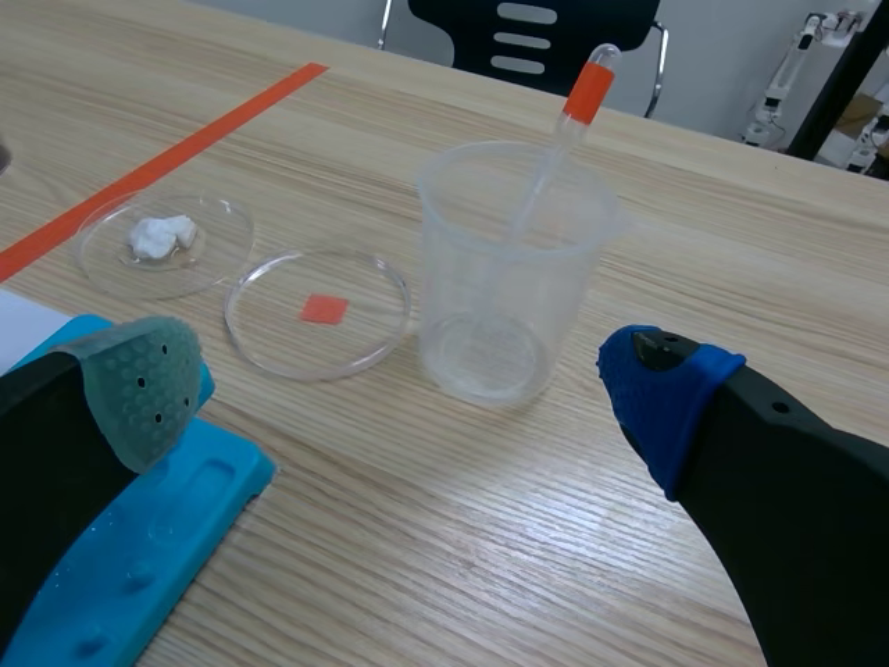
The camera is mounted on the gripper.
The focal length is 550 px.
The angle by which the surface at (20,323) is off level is 1 deg.
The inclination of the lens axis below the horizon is 48 deg.
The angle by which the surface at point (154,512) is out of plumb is 88 deg.
